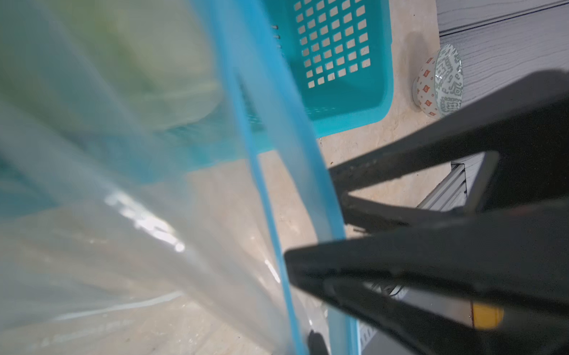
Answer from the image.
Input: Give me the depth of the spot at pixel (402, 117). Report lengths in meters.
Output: The depth is 0.43 meters.
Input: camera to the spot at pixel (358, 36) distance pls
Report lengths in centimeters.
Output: The spot at pixel (358, 36) sits about 24 centimeters away.
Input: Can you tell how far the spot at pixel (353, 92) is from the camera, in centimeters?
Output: Roughly 25 centimeters from the viewpoint.
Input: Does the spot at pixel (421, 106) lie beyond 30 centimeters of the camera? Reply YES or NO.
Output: YES.
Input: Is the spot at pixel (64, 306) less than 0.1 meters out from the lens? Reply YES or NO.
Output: NO.
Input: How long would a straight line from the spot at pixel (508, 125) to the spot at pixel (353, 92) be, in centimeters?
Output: roughly 20 centimeters
